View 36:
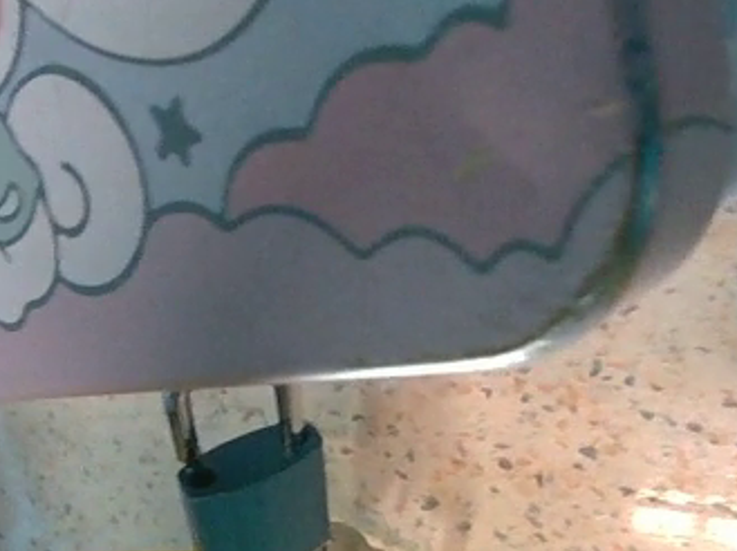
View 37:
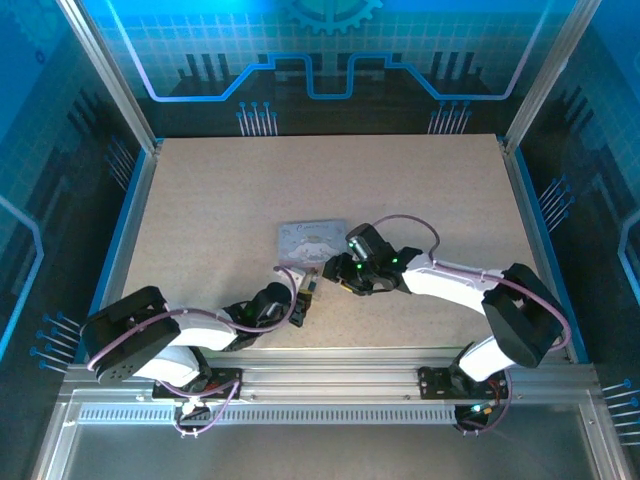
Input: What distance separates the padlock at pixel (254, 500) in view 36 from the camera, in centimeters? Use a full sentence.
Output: From where the picture was taken, the padlock at pixel (254, 500) in view 36 is about 14.2 cm away.
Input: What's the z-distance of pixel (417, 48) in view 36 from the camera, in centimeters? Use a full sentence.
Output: Looking through the camera, pixel (417, 48) in view 36 is about 6.2 cm away.
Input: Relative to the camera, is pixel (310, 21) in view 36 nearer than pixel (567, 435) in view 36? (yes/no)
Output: yes
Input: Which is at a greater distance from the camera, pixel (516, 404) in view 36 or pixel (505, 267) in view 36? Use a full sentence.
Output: Comparing pixel (516, 404) in view 36 with pixel (505, 267) in view 36, the object at greater depth is pixel (516, 404) in view 36.
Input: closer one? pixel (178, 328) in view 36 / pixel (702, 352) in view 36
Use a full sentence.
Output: Comparing how far pixel (178, 328) in view 36 and pixel (702, 352) in view 36 are from the camera, the nearer is pixel (178, 328) in view 36.
